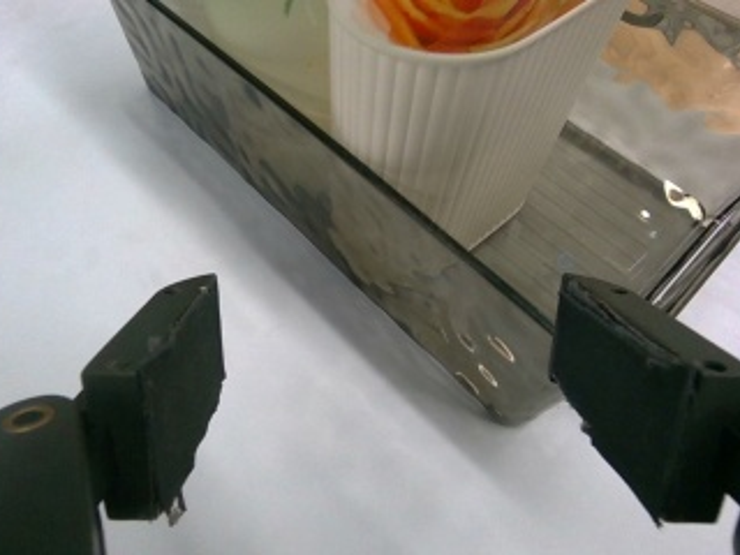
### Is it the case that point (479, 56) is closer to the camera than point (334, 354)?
Yes

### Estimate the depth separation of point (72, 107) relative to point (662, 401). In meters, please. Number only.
0.187

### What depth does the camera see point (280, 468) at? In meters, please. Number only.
0.181

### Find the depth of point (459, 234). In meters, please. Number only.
0.198

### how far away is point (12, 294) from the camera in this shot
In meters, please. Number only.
0.207

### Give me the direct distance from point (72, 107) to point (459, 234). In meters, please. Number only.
0.217

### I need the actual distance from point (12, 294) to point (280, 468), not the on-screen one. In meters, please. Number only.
0.139

